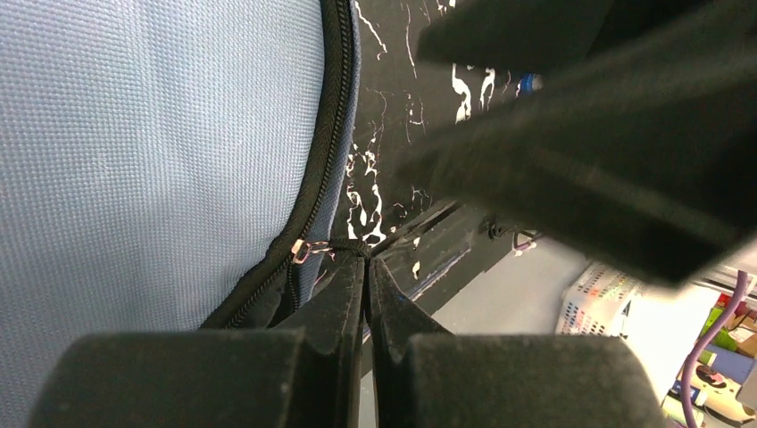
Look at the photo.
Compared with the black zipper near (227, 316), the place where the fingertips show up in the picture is higher.
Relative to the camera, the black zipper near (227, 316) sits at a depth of 10.3 in.
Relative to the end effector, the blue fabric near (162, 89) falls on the left.
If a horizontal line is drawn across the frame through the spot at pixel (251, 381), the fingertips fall above it.
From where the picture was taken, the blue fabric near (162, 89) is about 7.7 in away.
